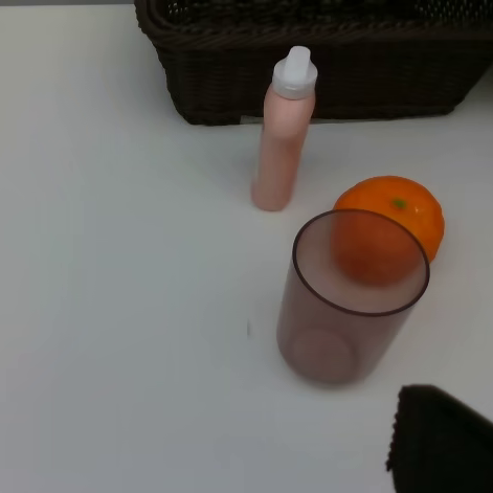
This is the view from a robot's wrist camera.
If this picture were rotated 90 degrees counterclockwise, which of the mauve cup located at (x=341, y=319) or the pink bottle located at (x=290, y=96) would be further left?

The pink bottle

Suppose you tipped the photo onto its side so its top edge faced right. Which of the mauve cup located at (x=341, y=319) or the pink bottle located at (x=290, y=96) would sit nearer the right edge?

The pink bottle

